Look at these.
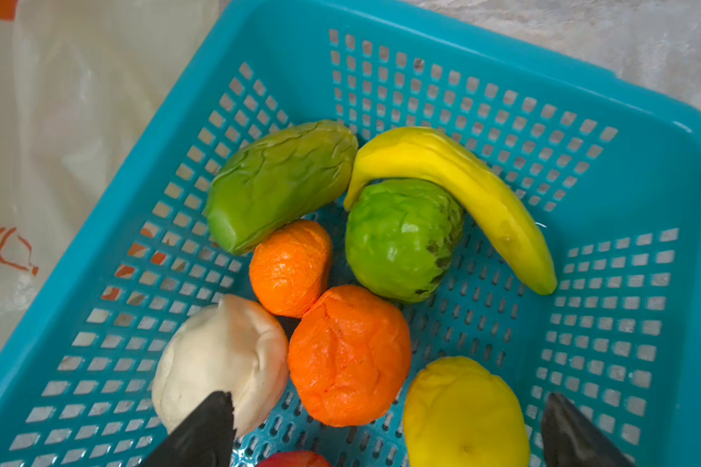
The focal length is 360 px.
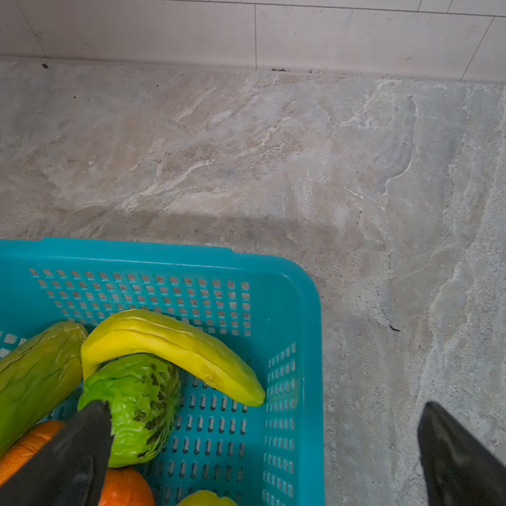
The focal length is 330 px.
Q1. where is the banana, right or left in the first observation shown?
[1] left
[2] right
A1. 2

